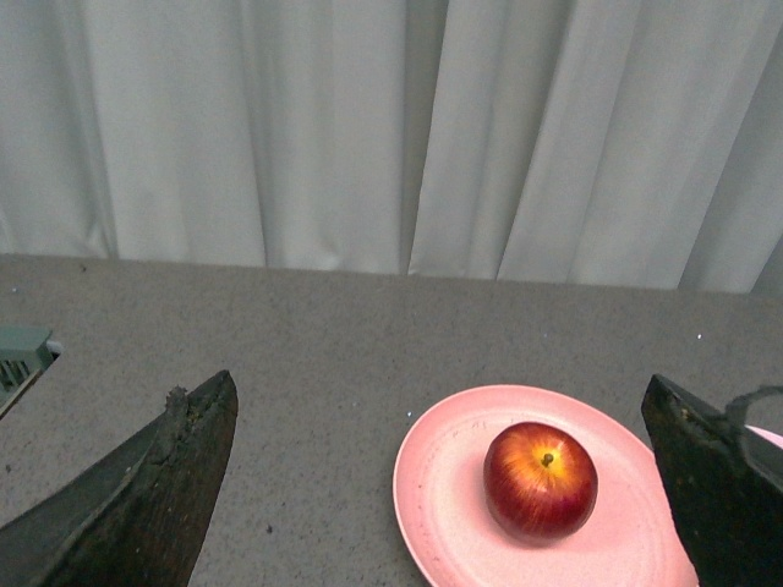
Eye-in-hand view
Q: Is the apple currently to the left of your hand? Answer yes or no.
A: No.
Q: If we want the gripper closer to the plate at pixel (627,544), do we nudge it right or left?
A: right
